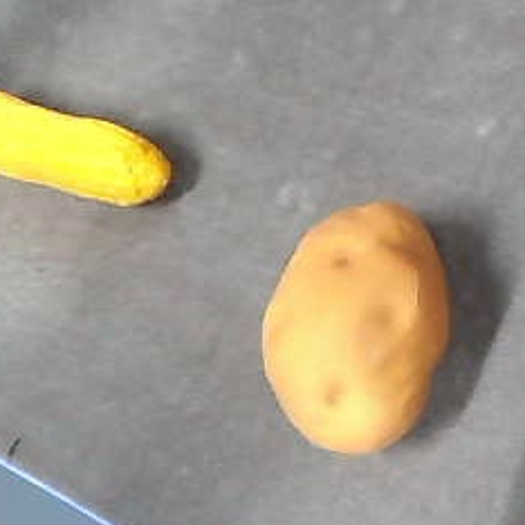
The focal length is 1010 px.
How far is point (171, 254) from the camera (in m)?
0.459
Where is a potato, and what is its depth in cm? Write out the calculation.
Position in the image: (355, 319)
Edges: (355, 207), (355, 452)
Apparent size = 452 - 207 = 245 px
Real size ≈ 8.8 cm
Distance = focal length · real size / apparent size = 1010 · 8.8 / 245 = 36.3 cm
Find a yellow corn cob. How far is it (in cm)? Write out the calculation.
Position in the image: (81, 155)
Edges: (46, 183), (66, 116)
Apparent size = √((66 - 46)² + (183 - 116)²) = 70 px
Real size ≈ 3.2 cm
Distance = focal length · real size / apparent size = 1010 · 3.2 / 70 = 46.2 cm
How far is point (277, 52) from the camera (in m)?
0.471
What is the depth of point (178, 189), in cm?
46.9
